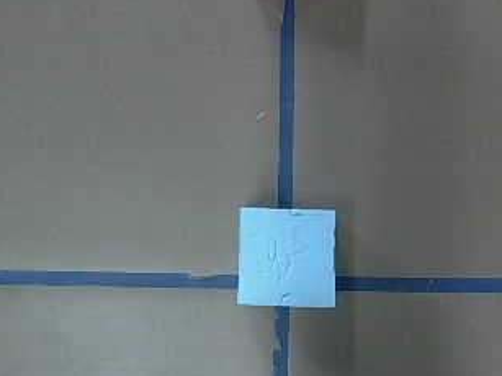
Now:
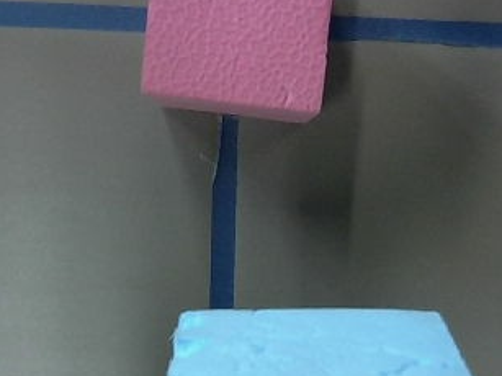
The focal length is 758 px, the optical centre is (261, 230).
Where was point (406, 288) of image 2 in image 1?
[399, 90]
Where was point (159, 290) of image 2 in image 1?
[248, 93]
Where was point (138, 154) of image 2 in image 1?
[236, 11]
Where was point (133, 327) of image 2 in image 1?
[233, 116]
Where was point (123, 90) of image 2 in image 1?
out of view
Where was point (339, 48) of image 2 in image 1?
out of view
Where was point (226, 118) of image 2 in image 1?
out of view
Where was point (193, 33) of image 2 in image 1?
out of view
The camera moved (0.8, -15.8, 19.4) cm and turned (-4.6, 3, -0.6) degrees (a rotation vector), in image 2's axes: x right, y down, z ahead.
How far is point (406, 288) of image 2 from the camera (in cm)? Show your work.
In image 1: (399, 90)
Lens distortion: small
Without the rotation = (399, 90) rotated by (4.6, -3, 0.6) degrees = (362, 29)
Shift in y = 29 - 288 = -259 px
Pixels from centre = 29 - 230 = -201 px
Depth = (focal length * move down - pixels from centre * move ahead) / shift = (758 * (-15.8) - (-201) * 19.4) / (-259) = (-11976.4 - (-3899.4)) / (-259) = -8077 / (-259) = 31.2 cm
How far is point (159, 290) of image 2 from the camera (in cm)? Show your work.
In image 1: (248, 93)
Lens distortion: small
Without the rotation = (248, 93) rotated by (4.6, -3, 0.6) degrees = (209, 28)
Shift in y = 28 - 290 = -262 px
Pixels from centre = 28 - 230 = -202 px
Depth = (focal length * move down - pixels from centre * move ahead) / shift = (758 * (-15.8) - (-202) * 19.4) / (-262) = (-11976.4 - (-3918.8)) / (-262) = -8057.6 / (-262) = 30.8 cm
